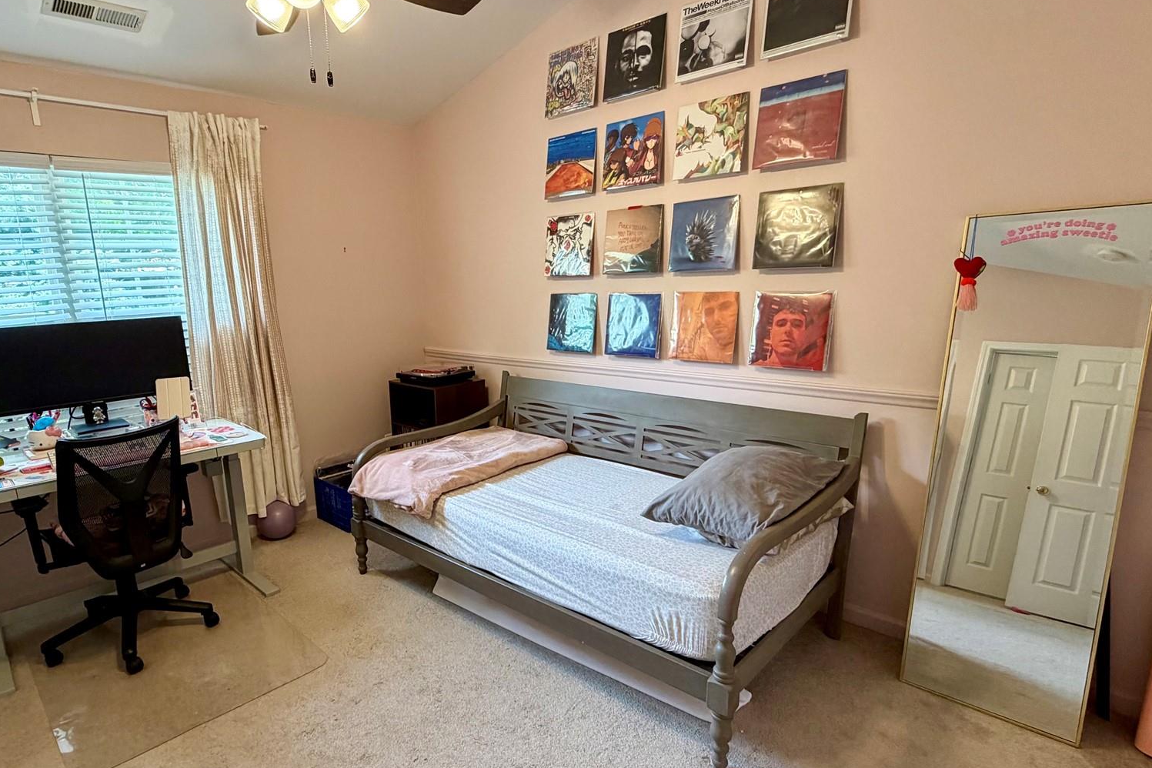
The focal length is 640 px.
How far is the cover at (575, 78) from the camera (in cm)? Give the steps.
Endpoints: (597, 37), (547, 118)
Physical size ≈ 48.1 cm
Apparent size = √((597 - 547)² + (118 - 37)²) = 95 px
Distance from the camera = focal length × physical size / apparent size = 640 × 48.1 / 95 = 324.0 cm
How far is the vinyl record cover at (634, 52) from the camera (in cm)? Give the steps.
Endpoints: (665, 14), (602, 100)
Physical size ≈ 49.7 cm
Apparent size = √((665 - 602)² + (100 - 14)²) = 107 px
Distance from the camera = focal length × physical size / apparent size = 640 × 49.7 / 107 = 297.3 cm
